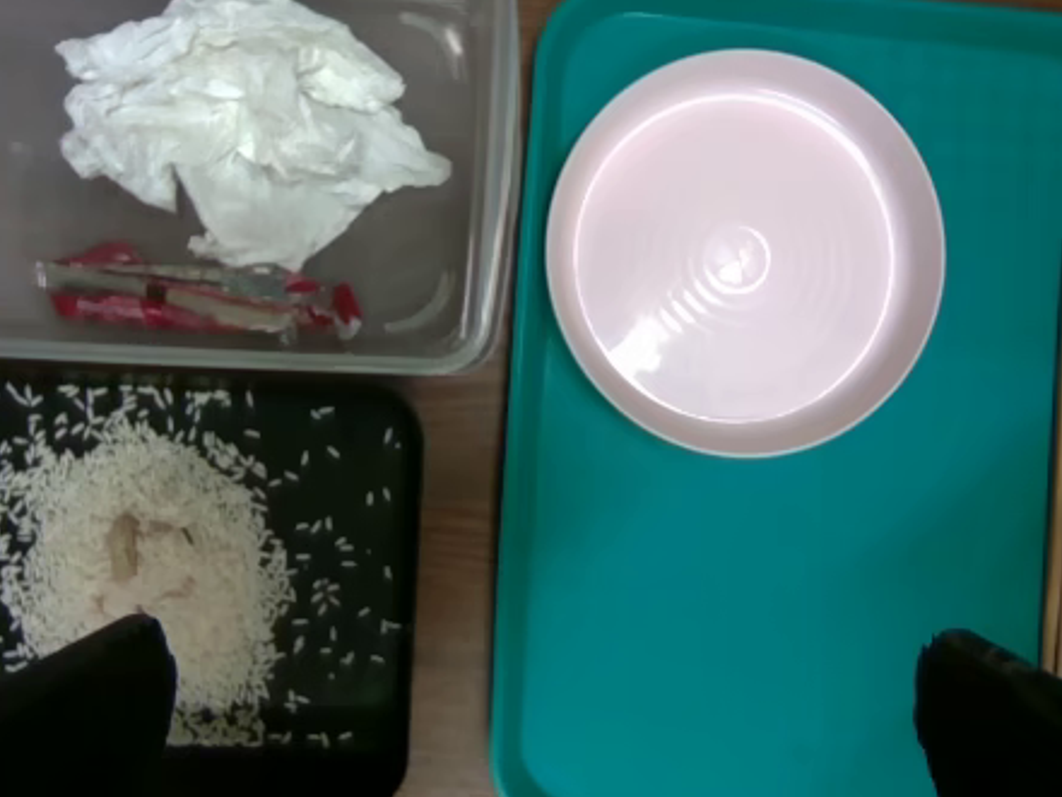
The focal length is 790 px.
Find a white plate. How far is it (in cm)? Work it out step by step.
Pixel: (747, 217)
Edges: (745, 51), (745, 456)
Apparent size = 456 - 51 = 405 px
Real size: about 18.8 cm
Distance = focal length * real size / apparent size = 790 * 18.8 / 405 = 36.7 cm
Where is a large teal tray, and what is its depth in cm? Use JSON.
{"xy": [730, 591], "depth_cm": 38.2}
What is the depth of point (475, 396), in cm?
37.1
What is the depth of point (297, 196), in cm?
34.2
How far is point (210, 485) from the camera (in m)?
0.360
